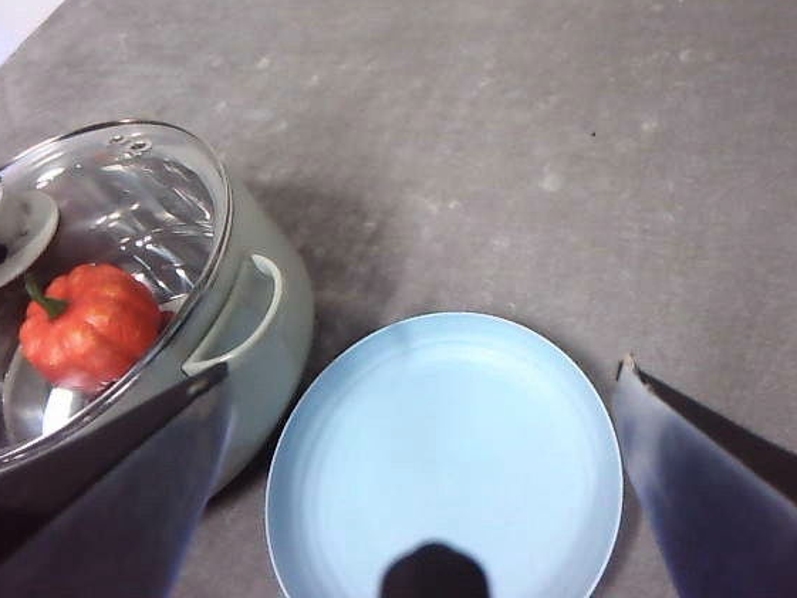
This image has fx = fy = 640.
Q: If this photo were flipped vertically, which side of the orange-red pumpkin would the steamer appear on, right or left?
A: right
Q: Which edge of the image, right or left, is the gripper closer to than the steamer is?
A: right
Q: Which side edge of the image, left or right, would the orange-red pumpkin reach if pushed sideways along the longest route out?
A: right
